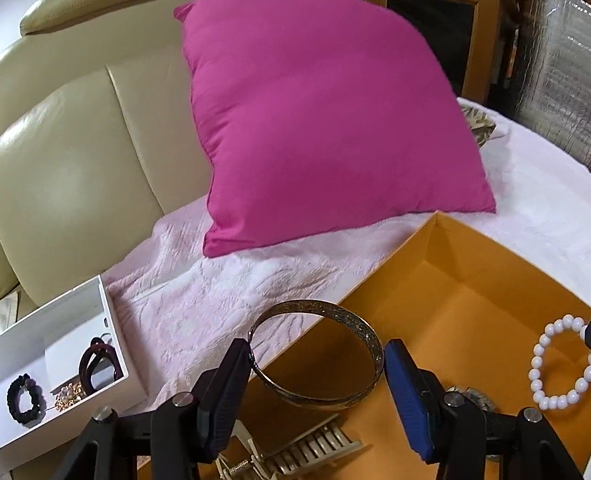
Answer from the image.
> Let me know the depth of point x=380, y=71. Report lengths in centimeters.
26.0
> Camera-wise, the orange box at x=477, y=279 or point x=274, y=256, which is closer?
orange box at x=477, y=279
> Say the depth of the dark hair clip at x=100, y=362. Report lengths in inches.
7.8
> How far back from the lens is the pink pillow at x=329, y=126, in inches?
9.5
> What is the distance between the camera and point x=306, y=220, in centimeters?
27.1
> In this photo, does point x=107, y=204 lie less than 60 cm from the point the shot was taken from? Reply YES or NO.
YES.
